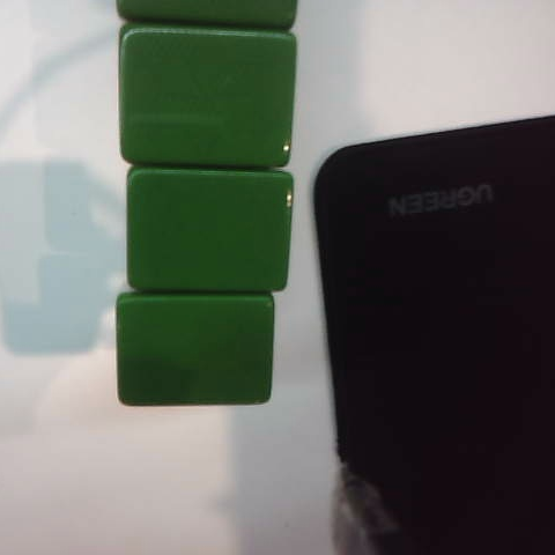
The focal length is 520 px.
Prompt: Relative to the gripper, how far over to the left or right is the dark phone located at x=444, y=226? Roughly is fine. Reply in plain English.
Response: Estimate: 9 centimeters right.

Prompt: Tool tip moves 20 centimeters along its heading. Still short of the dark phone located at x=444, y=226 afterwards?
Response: No

